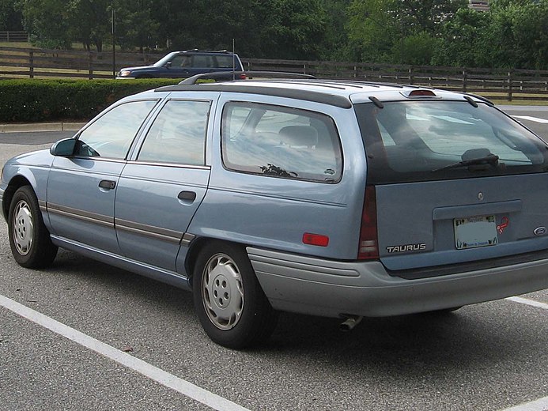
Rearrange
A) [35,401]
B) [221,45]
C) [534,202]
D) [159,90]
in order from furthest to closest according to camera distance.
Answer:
[221,45]
[159,90]
[534,202]
[35,401]

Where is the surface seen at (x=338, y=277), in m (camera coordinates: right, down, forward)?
(0.33, 0.36, 4.57)

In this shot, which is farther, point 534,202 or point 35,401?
point 534,202

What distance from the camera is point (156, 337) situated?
5.40m

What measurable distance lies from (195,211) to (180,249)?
0.28 m

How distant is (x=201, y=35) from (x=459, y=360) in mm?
72616

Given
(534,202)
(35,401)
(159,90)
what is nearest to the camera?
(35,401)

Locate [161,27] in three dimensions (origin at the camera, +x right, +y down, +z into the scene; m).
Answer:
(-9.33, -14.81, 75.26)

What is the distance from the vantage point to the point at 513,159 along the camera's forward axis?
514 cm

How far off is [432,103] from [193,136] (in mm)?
1502

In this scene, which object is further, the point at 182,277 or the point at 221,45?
the point at 221,45

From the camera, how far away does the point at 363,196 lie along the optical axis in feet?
15.0

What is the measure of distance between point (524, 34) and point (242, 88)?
65912 millimetres

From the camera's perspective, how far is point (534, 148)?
17.4 feet

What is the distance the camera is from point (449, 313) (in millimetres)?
6028

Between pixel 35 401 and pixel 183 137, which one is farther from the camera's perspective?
pixel 183 137

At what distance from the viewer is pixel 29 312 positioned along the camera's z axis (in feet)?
19.3

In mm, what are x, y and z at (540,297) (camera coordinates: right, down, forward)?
(1903, 658, 6432)

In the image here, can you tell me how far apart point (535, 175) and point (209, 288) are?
2.00 metres

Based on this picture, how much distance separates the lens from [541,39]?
66426mm

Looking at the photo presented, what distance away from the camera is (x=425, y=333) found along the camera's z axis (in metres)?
5.60

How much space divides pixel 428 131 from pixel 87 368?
7.46 ft

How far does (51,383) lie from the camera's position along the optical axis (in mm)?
4566
